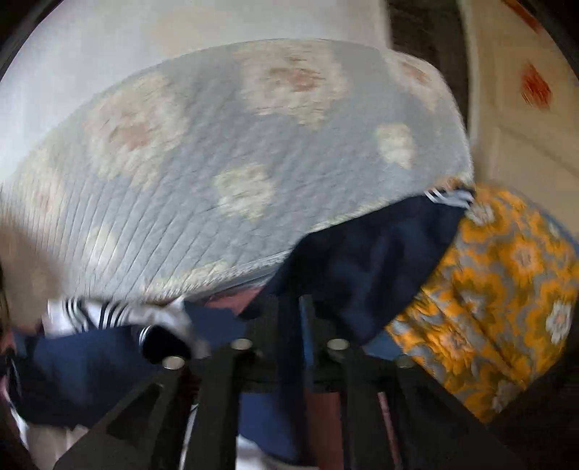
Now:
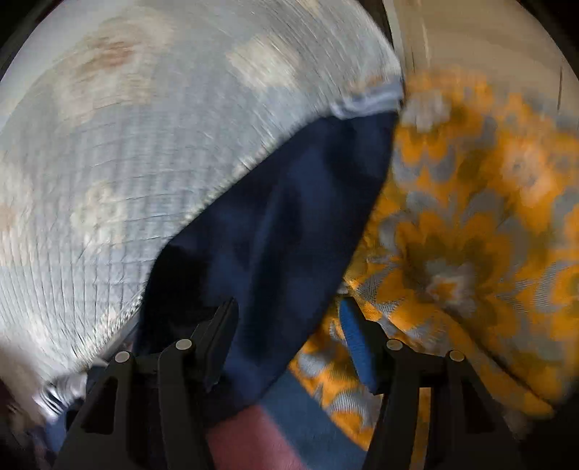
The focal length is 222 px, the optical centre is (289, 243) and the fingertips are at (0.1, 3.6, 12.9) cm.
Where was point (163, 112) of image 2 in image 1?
[323, 143]
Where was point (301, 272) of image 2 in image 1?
[401, 280]
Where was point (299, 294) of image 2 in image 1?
[398, 290]
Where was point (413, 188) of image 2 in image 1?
[464, 253]
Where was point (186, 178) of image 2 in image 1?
[324, 198]
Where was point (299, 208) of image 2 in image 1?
[403, 247]
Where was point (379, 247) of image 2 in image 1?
[442, 277]
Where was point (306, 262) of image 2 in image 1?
[405, 276]
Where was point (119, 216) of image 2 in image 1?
[264, 198]
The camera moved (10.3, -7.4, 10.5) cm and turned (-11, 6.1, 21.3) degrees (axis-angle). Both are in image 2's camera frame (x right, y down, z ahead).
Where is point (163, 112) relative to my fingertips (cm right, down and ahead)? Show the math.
Same point in image 1: (323, 143)
Lens distortion: too large to triangulate
Depth by eye ≈ 20.2 cm
Right of the camera ≈ -15.3 cm
Down from the camera ≈ -15.9 cm
Offset = (right, down, depth) - fingertips = (-15.3, -15.9, 20.2) - (0.1, 3.6, 12.9) = (-15.4, -19.5, 7.3) cm
Between the fingers? no
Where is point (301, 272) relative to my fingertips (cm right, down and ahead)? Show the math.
Same point in image 1: (401, 280)
Lens distortion: large, but it mostly cancels out here
Corrected for the turn = (401, 280) rotated by (11, -6.1, -21.3) degrees = (371, 200)
Parallax in y = 200 - 272 = -72 px
Pixels from centre = 200 - 243 = -43 px
Depth = (focal length * move down - pixels from centre * move ahead) / parallax = (222 * (-7.4) - (-43) * 10.5) / (-72) = (-1642.8 - (-451.5)) / (-72) = -1191.3 / (-72) = 16.5 cm
Right of the camera = (x - centre x) * depth / focal length = (301 - 289) * 16.5 / 222 = 0.9 cm
Down from the camera = (y - centre y) * depth / focal length = (272 - 243) * 16.5 / 222 = 2.2 cm
Offset = (right, down, depth) - fingertips = (0.9, 2.2, 16.5) - (0.1, 3.6, 12.9) = (0.8, -1.4, 3.6) cm
Between the fingers? no
